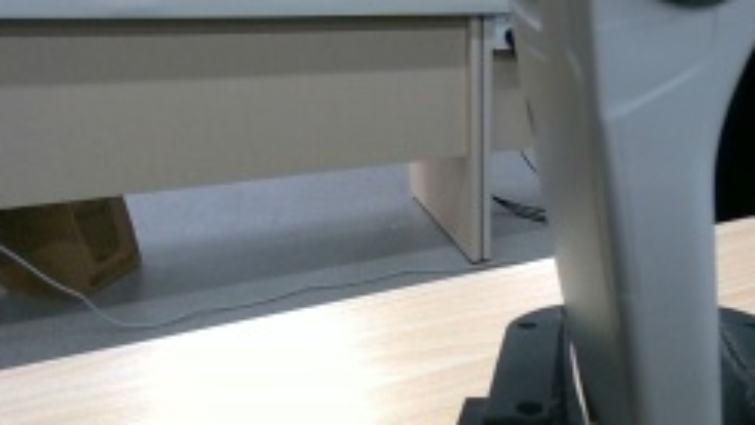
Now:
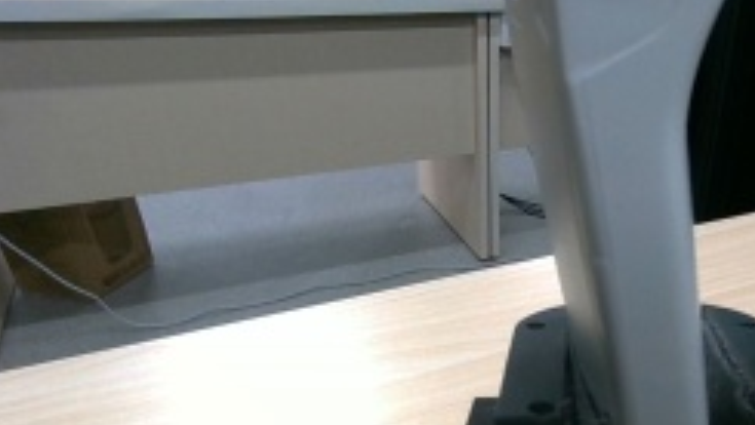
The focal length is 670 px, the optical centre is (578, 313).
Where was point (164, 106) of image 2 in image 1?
[154, 105]
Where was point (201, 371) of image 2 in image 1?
[191, 373]
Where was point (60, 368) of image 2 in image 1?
[46, 369]
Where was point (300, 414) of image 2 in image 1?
[290, 417]
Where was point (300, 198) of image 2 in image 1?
[291, 199]
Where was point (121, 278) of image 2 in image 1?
[108, 278]
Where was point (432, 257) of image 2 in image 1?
[424, 258]
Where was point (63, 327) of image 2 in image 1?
[49, 327]
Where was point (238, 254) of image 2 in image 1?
[228, 254]
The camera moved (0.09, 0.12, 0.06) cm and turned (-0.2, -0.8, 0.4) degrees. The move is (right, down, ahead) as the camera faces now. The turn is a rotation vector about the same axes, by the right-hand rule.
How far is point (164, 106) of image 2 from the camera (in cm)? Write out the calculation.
Same point in image 1: (154, 105)
Lens distortion: small
Without the rotation = (154, 105) rotated by (0.2, 0.8, -0.4) degrees = (165, 107)
Parallax in x = 165 − 164 = 1 px, too small to triangulate
Estimated depth ≈ 138.8 cm
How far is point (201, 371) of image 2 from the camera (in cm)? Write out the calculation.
Same point in image 1: (191, 373)
Lens distortion: small
Without the rotation = (191, 373) rotated by (0.2, 0.8, -0.4) degrees = (204, 373)
Parallax in x = 204 − 201 = 3 px, too small to triangulate
Estimated depth ≈ 44.7 cm
